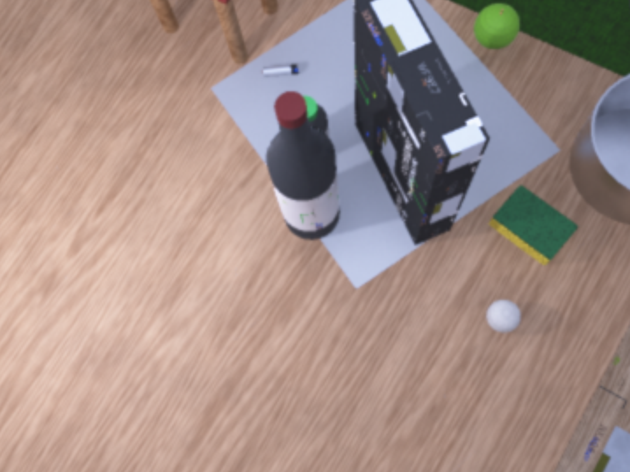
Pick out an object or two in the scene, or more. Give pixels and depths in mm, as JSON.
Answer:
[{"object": "ball", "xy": [504, 316], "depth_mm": 816}, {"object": "bottle", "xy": [302, 171], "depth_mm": 702}, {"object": "box", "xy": [413, 113], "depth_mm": 644}]

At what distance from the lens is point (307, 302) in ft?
2.873

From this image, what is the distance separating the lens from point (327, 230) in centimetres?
88.3

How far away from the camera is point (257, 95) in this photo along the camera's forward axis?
96.9 centimetres

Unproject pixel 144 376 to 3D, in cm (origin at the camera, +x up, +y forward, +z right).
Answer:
(-18.3, 85.9, -22.2)

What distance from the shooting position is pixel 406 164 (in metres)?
0.752

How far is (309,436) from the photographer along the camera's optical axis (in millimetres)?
825

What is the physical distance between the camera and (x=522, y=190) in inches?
34.22

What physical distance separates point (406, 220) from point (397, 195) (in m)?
0.035

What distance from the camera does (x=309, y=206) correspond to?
774 mm

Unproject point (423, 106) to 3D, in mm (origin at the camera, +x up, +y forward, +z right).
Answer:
(121, 640, 101)

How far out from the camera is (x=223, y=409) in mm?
841
